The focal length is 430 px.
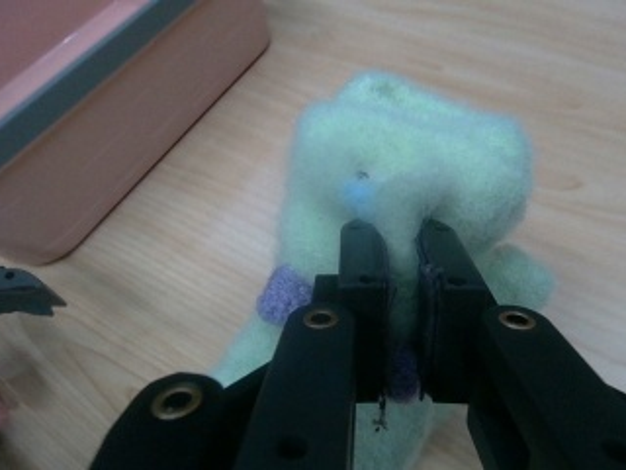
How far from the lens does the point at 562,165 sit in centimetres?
24.6

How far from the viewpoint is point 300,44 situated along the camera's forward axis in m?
0.344

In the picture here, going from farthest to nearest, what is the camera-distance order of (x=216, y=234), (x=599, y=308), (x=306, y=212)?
(x=216, y=234) → (x=599, y=308) → (x=306, y=212)

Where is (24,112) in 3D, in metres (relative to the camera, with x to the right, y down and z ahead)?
(-0.132, -0.056, 0.208)

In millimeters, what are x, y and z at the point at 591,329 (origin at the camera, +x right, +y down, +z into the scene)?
(137, 47, 196)

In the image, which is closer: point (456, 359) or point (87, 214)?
point (456, 359)

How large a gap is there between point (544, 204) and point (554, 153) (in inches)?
1.58

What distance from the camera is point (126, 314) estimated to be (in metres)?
0.245

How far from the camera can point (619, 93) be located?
267 mm

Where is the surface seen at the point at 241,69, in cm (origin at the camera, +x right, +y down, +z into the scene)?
(-5.3, -12.5, 32.6)

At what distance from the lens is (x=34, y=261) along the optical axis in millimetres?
263

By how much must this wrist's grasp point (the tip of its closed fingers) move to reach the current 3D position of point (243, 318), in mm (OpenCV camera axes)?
(-56, 38, 120)

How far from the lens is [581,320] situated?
19.9 centimetres

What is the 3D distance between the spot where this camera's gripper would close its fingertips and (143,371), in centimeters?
16.8

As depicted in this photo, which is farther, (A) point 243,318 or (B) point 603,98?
(B) point 603,98

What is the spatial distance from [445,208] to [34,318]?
253mm

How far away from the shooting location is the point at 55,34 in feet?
1.246

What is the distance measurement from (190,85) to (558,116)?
24.4 centimetres

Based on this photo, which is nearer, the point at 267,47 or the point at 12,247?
the point at 12,247

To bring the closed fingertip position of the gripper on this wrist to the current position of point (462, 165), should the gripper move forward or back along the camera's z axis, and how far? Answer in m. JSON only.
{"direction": "back", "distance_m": 0.024}

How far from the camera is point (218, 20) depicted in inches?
11.18

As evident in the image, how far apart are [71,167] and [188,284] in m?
0.089

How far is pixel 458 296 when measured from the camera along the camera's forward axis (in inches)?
2.71

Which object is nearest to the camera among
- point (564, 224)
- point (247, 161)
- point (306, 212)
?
point (306, 212)

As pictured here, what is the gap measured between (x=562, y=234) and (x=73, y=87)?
0.873ft

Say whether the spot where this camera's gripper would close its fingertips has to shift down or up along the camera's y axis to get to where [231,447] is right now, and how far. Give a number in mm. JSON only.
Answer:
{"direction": "down", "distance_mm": 21}

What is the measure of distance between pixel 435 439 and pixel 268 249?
132mm
